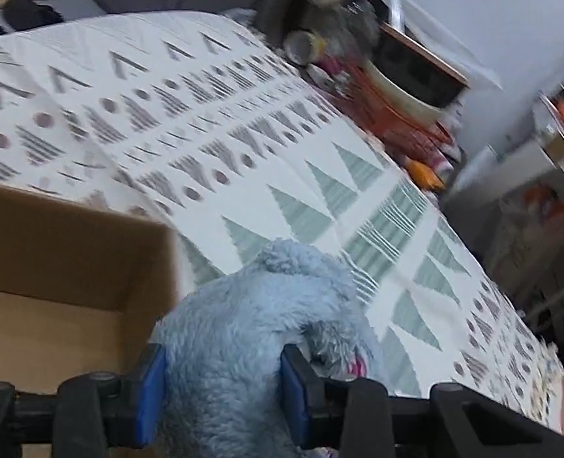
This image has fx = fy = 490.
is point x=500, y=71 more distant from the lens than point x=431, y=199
Yes.
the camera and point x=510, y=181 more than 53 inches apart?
No.
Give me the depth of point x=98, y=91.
17 inches from the camera.
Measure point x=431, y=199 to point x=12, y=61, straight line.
It's about 23 inches.
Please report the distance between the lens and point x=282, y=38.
It's roughly 34 inches from the lens.
